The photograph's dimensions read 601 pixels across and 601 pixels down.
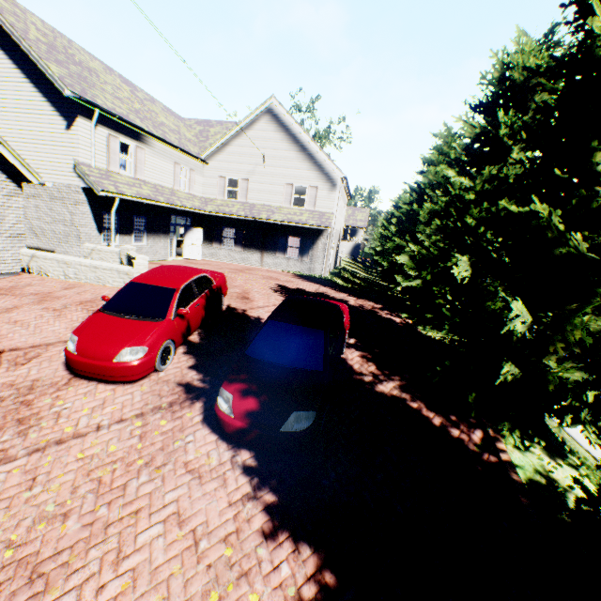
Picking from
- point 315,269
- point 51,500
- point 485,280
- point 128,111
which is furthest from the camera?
point 315,269

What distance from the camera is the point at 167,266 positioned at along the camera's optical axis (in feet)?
28.4

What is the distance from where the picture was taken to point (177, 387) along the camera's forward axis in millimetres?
6375

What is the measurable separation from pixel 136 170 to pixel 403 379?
53.6ft

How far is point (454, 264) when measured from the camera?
440 inches

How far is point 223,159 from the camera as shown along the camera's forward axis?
70.6ft

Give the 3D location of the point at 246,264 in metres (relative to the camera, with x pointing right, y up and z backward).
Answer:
(-4.07, 2.72, -22.62)

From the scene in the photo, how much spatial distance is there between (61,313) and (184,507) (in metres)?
7.12

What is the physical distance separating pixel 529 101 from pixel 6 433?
52.8 ft

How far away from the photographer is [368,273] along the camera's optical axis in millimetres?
42688

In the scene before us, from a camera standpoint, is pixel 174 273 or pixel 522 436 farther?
pixel 174 273

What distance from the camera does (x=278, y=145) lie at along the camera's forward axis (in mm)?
20594

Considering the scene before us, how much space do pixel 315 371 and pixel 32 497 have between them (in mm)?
4387

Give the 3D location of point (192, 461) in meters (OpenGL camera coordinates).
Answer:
(-1.73, -2.57, -4.80)

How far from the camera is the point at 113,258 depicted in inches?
528

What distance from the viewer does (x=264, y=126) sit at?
20.5 m

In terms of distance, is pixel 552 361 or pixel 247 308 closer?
pixel 552 361

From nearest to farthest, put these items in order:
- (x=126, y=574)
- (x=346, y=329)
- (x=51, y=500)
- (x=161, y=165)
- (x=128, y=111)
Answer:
(x=126, y=574), (x=51, y=500), (x=346, y=329), (x=128, y=111), (x=161, y=165)

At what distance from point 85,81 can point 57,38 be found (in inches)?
149

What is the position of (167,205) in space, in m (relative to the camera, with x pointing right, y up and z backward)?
(-7.30, 5.24, -16.52)

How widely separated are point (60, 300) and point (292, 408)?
27.8 feet

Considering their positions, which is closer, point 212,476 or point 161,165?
point 212,476

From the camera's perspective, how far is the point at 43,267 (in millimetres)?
11016
